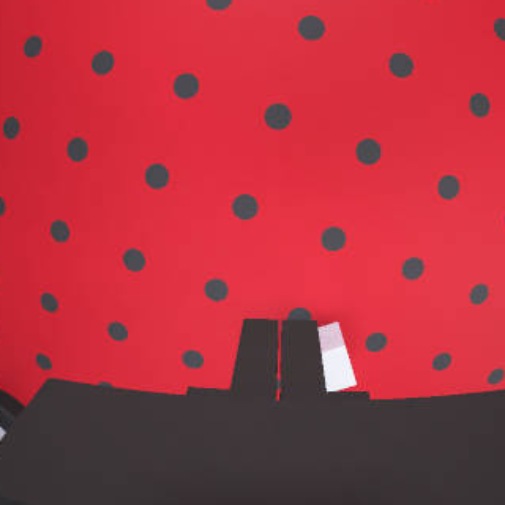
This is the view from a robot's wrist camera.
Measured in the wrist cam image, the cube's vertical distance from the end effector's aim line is 60 millimeters down.
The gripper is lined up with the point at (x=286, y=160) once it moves 2 millimeters to the right and 50 millimeters up.
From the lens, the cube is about 225 millimeters away.
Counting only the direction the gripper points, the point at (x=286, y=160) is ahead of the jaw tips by 105 millimeters.
